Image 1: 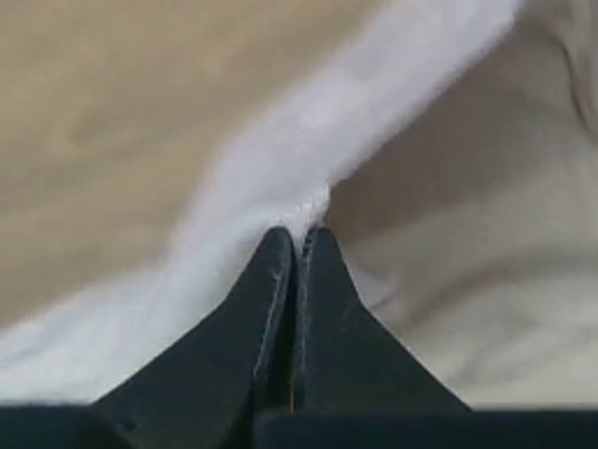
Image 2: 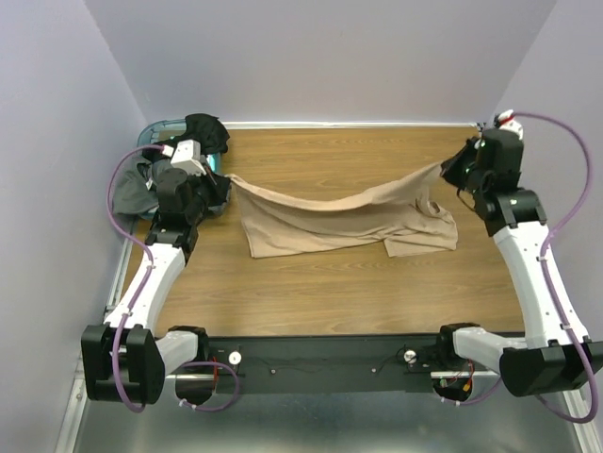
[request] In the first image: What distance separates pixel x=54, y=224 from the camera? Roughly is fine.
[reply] ~541 mm.
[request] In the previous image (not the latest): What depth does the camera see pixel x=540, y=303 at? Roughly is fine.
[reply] ~416 mm.
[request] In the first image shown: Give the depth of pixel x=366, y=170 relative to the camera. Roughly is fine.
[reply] ~458 mm.
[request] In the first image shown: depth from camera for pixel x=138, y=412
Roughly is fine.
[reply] ~80 mm.
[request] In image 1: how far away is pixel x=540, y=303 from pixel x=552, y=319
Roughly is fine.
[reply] ~9 mm.
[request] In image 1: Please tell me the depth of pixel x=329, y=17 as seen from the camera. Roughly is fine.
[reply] ~473 mm.
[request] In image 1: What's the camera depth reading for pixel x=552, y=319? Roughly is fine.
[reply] ~413 mm.
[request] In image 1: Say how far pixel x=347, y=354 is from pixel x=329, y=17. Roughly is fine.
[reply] ~398 mm.
